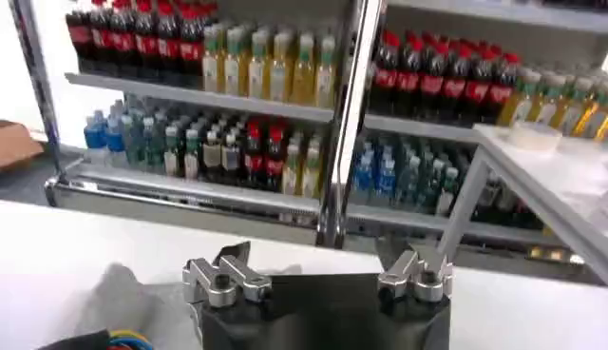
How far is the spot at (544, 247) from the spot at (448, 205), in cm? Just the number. 35.7
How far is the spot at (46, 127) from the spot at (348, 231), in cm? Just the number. 105.7
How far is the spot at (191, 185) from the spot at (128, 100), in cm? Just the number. 49.1
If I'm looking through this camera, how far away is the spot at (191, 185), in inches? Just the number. 44.5
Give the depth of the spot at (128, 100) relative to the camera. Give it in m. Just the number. 1.277
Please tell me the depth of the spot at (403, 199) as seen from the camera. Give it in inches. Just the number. 44.4
